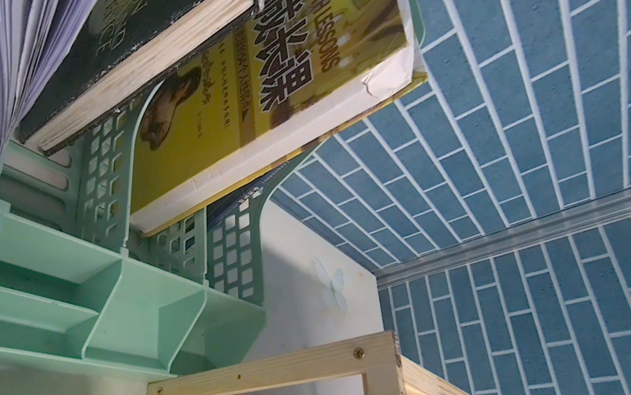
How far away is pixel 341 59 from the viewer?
10.82 inches

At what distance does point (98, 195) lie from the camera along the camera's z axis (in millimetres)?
303

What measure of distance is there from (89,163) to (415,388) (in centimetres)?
31.9

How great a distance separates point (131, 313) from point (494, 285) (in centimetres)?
73.6

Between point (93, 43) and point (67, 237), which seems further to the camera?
point (93, 43)

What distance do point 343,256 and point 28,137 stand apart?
24.22 inches

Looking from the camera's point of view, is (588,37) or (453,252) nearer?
(588,37)

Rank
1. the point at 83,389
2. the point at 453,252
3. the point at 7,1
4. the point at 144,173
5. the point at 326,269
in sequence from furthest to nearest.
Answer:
the point at 453,252
the point at 326,269
the point at 144,173
the point at 83,389
the point at 7,1

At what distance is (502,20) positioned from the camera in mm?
496

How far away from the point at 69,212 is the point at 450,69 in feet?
1.465

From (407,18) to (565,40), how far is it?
33.8cm

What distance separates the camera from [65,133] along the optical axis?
11.92 inches

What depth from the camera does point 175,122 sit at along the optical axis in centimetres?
34.5

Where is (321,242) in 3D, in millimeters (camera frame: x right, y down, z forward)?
(5, 83, 751)

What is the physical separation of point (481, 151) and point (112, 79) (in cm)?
54.9

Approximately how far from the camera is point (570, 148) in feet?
2.278

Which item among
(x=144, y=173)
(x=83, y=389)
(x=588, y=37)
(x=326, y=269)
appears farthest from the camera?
(x=326, y=269)

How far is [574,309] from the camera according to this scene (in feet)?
2.541

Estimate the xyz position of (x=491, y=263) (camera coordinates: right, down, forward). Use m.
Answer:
(0.334, 0.132, 0.865)

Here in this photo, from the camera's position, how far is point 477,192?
763 mm

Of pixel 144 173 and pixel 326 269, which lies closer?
pixel 144 173

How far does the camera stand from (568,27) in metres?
0.517

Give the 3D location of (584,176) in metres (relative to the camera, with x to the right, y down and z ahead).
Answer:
(0.413, -0.017, 0.762)
